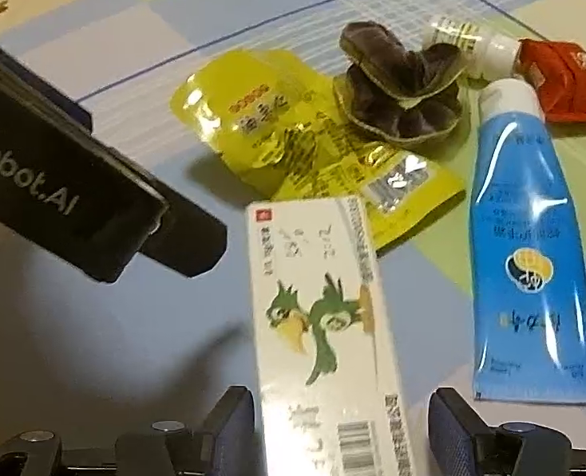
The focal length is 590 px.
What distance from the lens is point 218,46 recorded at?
31.7 cm

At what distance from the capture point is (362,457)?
0.13 metres

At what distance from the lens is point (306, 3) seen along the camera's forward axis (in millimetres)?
346

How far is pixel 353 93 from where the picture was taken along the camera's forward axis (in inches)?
9.69

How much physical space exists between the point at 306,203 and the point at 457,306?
0.211 ft

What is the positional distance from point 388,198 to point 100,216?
142 millimetres

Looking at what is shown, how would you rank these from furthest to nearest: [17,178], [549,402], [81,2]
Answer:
[81,2] > [549,402] > [17,178]

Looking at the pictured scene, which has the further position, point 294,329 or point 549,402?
point 549,402

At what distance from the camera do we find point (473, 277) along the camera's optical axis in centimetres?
20.9

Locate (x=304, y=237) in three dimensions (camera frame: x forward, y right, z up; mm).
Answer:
(183, 4, 0)

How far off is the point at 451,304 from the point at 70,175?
14.4 cm

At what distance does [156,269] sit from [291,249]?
0.210 feet

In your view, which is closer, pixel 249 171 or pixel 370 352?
pixel 370 352

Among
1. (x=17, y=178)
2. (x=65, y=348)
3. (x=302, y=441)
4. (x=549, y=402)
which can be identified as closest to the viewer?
(x=17, y=178)

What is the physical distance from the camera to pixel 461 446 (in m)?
0.10

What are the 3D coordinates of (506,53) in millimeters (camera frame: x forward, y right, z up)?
(268, 102, 91)

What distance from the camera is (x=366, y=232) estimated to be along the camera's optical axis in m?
0.18

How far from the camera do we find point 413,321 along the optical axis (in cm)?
20.0

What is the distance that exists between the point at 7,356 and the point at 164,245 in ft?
0.32

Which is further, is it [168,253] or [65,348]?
[65,348]

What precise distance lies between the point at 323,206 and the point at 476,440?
0.11 m

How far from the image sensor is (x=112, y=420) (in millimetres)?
181

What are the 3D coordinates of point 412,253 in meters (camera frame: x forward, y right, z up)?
(0.219, 0.044, -0.006)
